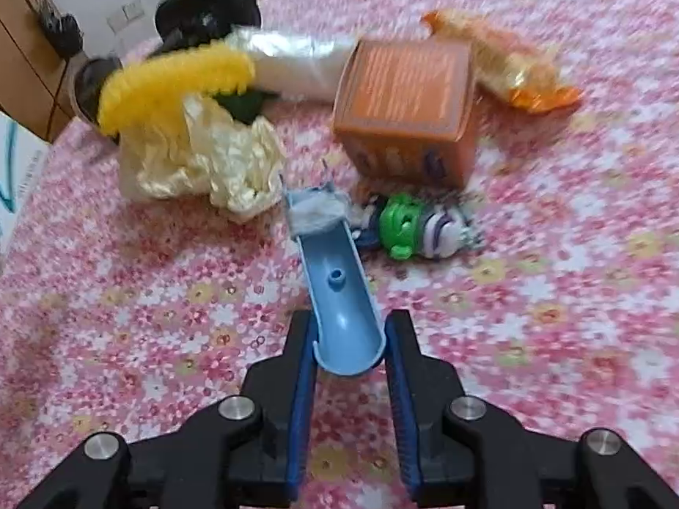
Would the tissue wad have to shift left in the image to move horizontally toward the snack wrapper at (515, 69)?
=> no
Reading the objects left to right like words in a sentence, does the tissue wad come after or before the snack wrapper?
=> before
